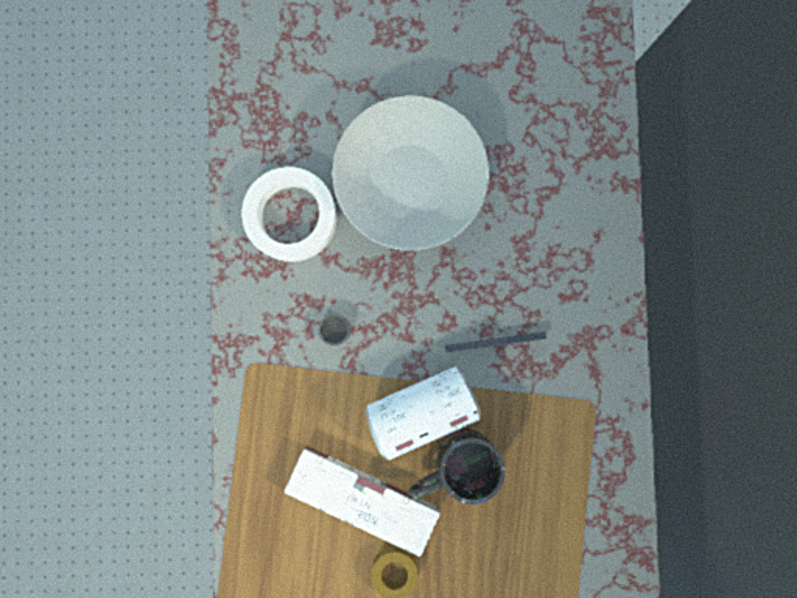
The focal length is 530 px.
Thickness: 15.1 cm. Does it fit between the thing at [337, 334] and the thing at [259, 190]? no
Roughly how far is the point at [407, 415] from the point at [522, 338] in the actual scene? 17.1 cm
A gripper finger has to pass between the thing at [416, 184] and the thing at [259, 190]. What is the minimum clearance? 1.5 cm
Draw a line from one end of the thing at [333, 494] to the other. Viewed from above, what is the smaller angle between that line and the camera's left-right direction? 25°
